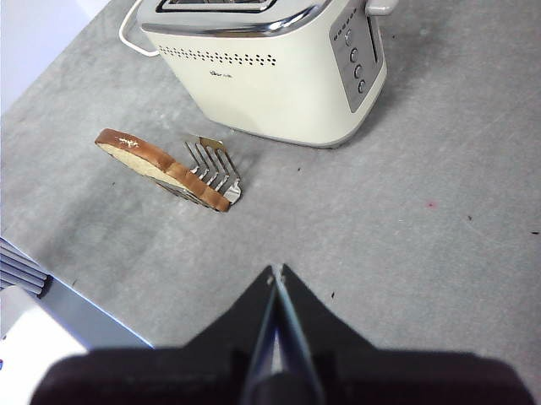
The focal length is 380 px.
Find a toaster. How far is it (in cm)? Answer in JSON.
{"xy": [288, 71], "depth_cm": 36.0}
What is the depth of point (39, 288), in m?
1.54
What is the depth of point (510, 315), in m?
0.31
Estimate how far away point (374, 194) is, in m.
0.41
